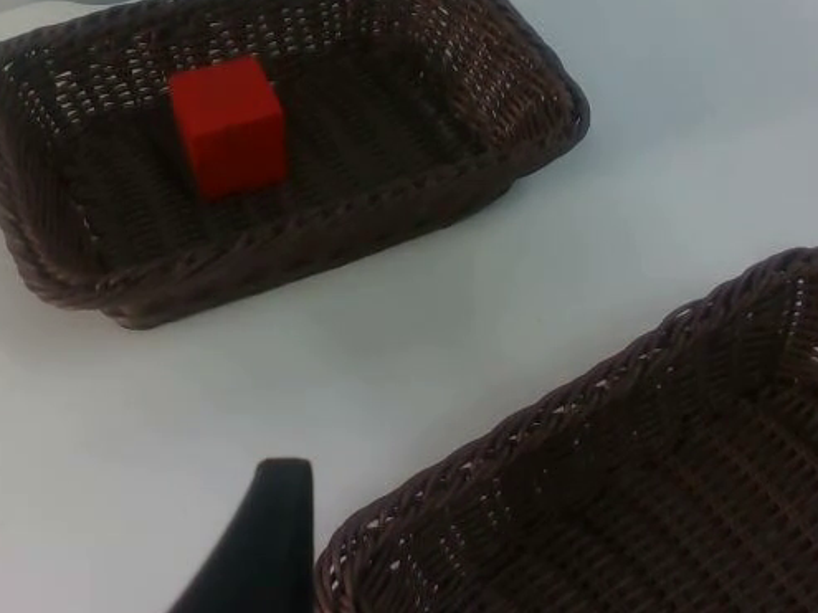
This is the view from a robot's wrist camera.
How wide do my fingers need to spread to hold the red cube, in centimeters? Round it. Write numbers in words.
Five centimetres.
